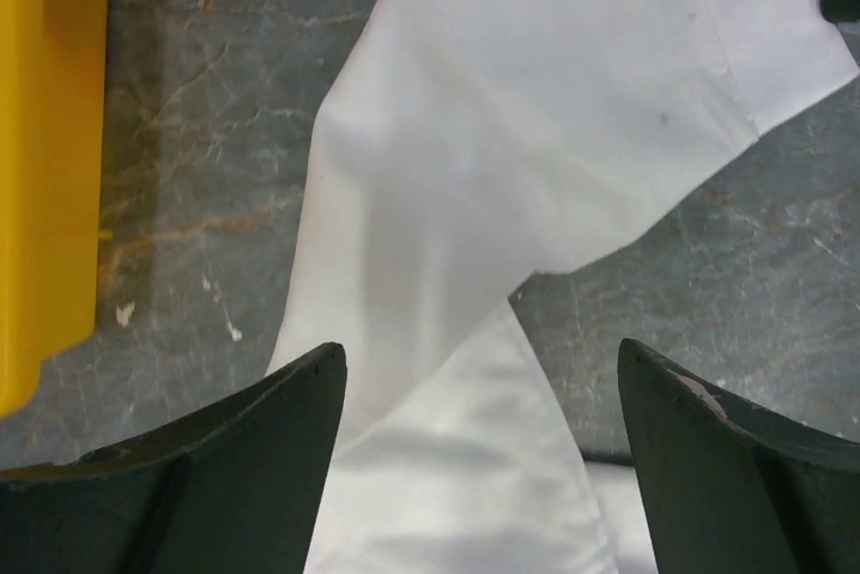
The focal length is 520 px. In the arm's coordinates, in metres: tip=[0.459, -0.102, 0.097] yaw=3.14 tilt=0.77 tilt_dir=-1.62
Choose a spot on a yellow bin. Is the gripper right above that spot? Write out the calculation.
Yellow bin: pixel (38, 35)
Where the gripper would land: (473, 308)
Gap right in the picture ≈ -0.133 m
Gap up in the picture ≈ 0.096 m
Picture right, in the arm's axes = (cos(yaw), sin(yaw)) = (cos(3.14), sin(3.14)) = (-1.000, 0.002)
Picture up, in the arm's axes = (-sin(yaw), cos(yaw)) = (-0.002, -1.000)
Move = gap right × picture right + gap up × picture up = -0.133 × (-1.000, 0.002) + 0.096 × (-0.002, -1.000) = (0.133, -0.096) m
Target = tip + move = (0.459, -0.102) + (0.133, -0.096) = (0.592, -0.198) m
Length of the move = √(0.133² + (-0.096)²) = 0.164 m
Lined up (within 0.02 m)? 0.164 ≥ 0.02, so no
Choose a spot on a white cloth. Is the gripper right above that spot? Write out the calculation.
White cloth: pixel (528, 119)
Where the gripper would land: (473, 308)
Gap right in the picture ≈ 0.025 m
Gap up in the picture ≈ 0.081 m
Picture right, in the arm's axes = (cos(yaw), sin(yaw)) = (cos(3.14), sin(3.14)) = (-1.000, 0.002)
Picture up, in the arm's axes = (-sin(yaw), cos(yaw)) = (-0.002, -1.000)
Move = gap right × picture right + gap up × picture up = 0.025 × (-1.000, 0.002) + 0.081 × (-0.002, -1.000) = (-0.025, -0.081) m
Target = tip + move = (0.459, -0.102) + (-0.025, -0.081) = (0.434, -0.183) m
Length of the move = √((-0.025)² + (-0.081)²) = 0.085 m
Lined up (within 0.02 m)? 0.085 ≥ 0.02, so no
